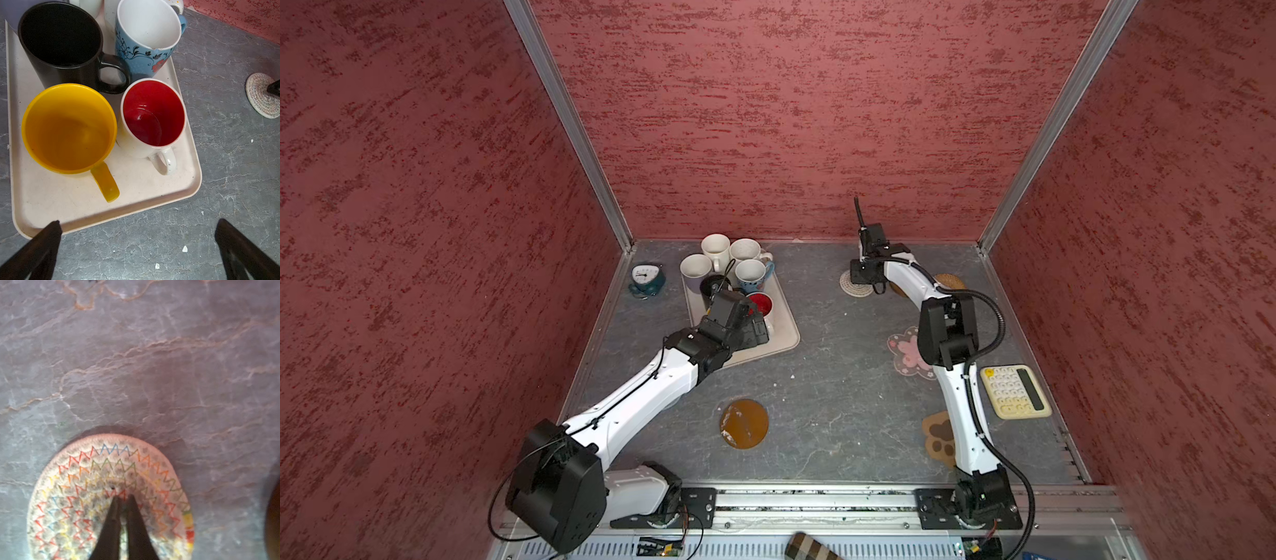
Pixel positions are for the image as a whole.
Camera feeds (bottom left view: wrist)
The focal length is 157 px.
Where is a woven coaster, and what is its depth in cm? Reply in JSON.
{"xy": [93, 474], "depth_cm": 9.9}
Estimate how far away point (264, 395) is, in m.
0.101
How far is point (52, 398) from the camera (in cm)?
11.1
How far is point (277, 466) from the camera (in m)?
0.099
